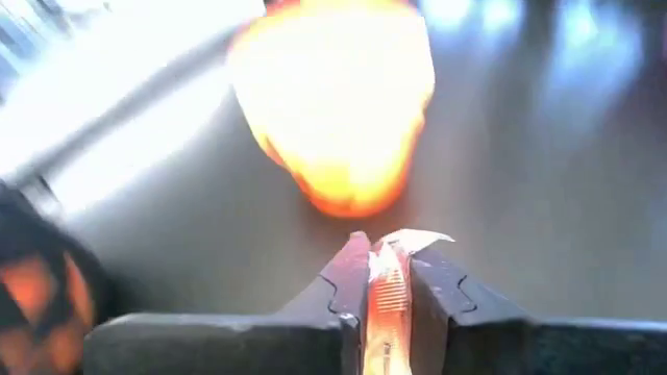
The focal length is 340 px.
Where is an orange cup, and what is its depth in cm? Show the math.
Pixel: (350, 108)
Endpoints: (242, 108), (423, 108)
Span in the image = 423 - 242 = 181 px
True span ≈ 12.7 cm
Distance = focal length * true span / span in the image = 340 * 12.7 / 181 = 23.9 cm
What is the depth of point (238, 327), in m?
0.035
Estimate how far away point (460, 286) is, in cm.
6.7
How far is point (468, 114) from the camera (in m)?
0.349
